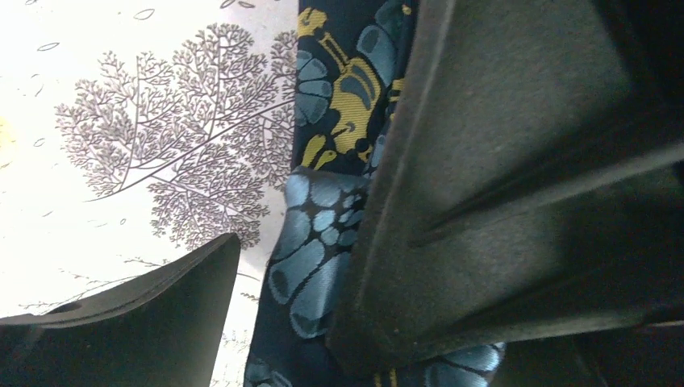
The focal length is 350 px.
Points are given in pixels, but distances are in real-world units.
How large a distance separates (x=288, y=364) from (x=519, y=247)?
0.187 feet

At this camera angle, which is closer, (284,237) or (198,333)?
(284,237)

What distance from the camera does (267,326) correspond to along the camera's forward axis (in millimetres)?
79

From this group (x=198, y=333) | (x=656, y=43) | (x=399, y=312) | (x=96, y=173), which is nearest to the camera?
(x=656, y=43)

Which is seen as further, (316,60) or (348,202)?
(316,60)

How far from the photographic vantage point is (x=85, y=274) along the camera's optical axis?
156mm

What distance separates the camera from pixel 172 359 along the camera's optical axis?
9.2cm

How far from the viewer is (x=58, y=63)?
12.3cm

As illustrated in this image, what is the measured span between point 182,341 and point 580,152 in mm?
105

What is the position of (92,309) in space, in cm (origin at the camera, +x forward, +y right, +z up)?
(7.1, -5.2, -2.3)

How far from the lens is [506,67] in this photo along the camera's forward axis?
5.2cm

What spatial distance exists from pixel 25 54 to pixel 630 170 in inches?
6.93

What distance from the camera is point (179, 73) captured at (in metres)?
0.126

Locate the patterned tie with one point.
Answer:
(323,234)

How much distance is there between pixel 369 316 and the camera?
0.071 metres

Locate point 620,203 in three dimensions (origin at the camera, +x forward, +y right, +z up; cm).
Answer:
(5.5, 4.4, -0.1)

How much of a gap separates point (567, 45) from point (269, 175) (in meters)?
0.112

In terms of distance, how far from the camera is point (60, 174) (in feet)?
0.455
